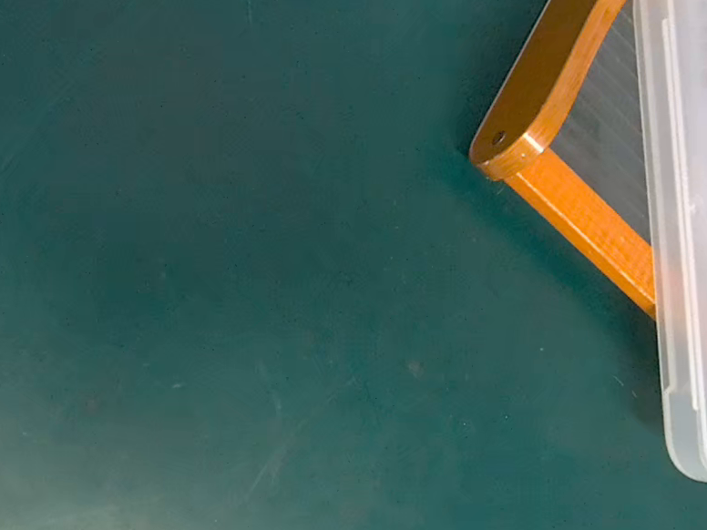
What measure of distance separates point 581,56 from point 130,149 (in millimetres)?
170

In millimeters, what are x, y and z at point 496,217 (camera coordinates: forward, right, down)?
(270, 58, -19)

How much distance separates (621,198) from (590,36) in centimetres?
7.2

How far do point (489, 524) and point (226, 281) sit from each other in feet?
0.47

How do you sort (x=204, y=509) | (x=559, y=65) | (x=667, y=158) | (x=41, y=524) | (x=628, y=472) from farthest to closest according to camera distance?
(x=628, y=472), (x=667, y=158), (x=559, y=65), (x=204, y=509), (x=41, y=524)

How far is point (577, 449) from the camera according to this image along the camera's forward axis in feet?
0.93

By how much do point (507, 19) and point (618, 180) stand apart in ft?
0.27

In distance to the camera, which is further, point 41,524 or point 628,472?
point 628,472

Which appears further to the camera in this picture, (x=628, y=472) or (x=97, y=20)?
(x=628, y=472)

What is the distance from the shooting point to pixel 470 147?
0.850 ft

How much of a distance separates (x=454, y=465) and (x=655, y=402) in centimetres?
11.2

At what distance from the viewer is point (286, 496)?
223 mm

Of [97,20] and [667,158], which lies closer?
[97,20]

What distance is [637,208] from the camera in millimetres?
287

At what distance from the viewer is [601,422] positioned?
0.29m

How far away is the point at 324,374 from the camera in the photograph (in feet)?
0.76

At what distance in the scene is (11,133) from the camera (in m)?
0.18

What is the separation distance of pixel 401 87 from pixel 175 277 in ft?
0.38

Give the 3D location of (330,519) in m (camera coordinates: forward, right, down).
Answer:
(0.230, -0.011, 0.087)

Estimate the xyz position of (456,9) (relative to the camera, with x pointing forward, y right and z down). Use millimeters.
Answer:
(265, 42, -102)

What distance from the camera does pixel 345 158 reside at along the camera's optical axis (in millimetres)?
239

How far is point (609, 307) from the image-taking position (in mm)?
296

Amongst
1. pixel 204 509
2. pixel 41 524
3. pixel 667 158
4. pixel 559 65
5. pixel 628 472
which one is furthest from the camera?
pixel 628 472
